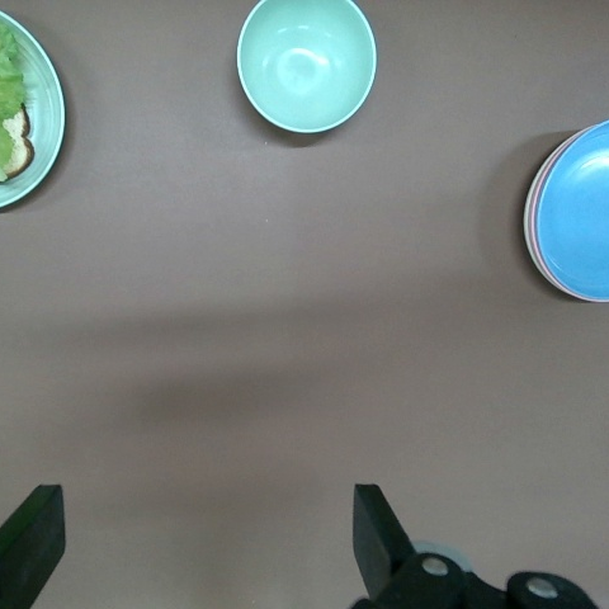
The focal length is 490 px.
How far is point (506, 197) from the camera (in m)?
0.559
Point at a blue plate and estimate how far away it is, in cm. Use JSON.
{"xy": [593, 209], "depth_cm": 56.0}
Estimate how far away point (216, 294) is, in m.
0.554
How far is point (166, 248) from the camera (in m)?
0.542
